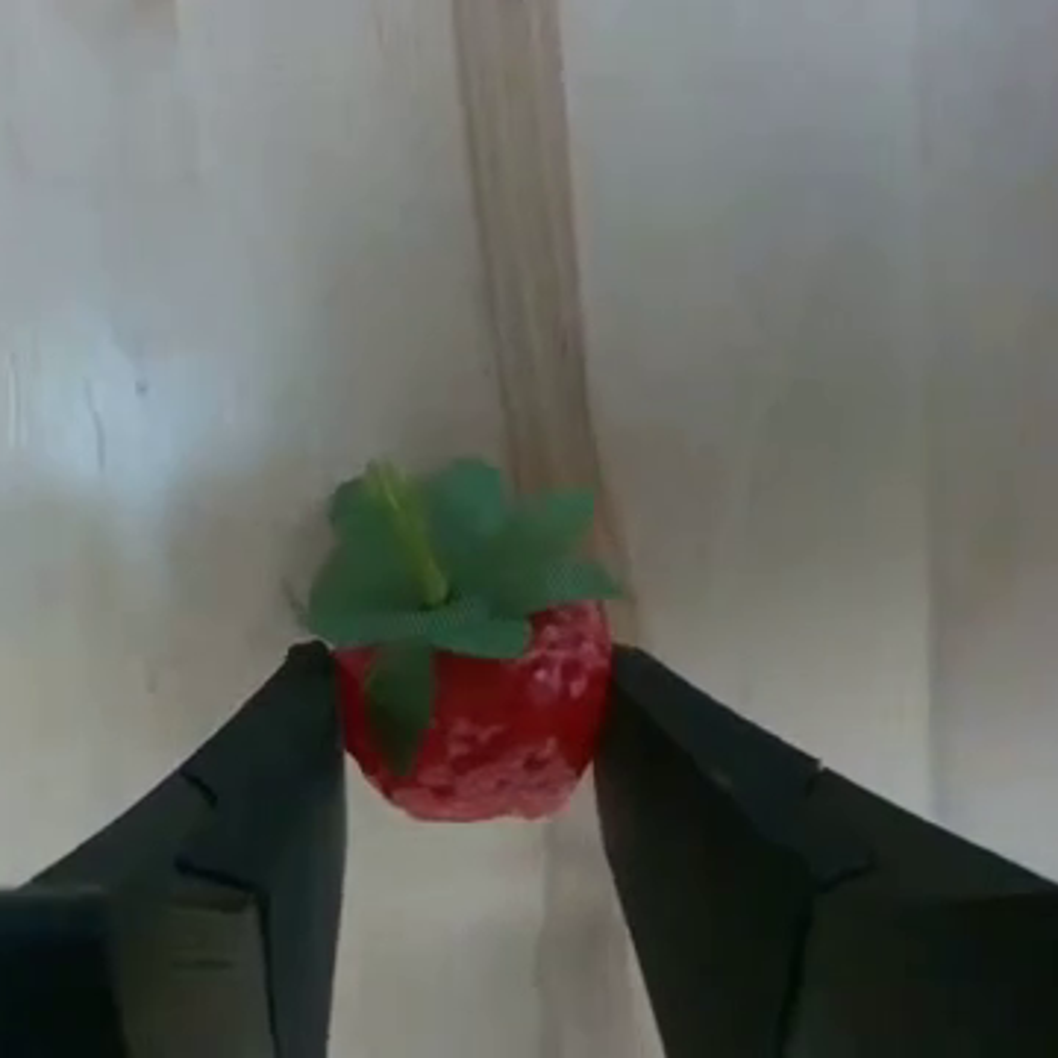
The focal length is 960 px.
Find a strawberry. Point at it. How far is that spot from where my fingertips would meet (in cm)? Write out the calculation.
Where the fingertips would meet: at (490, 694), depth ≈ 10.9 cm
Strawberry: at (454, 598), depth ≈ 9.6 cm
Forward = object depth - fingertip depth = 9.6 - 10.9 = -1.3 cm
Right of the fingertips ≈ -0.5 cm
Down from the fingertips ≈ -1.2 cm
Distance = √(forward² + right² + down²) = √((-1.3)² + (-0.5)² + (-1.2)²) = 1.8 cm
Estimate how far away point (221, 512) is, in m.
0.120
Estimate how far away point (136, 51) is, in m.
0.110
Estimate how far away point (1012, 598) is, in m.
0.131
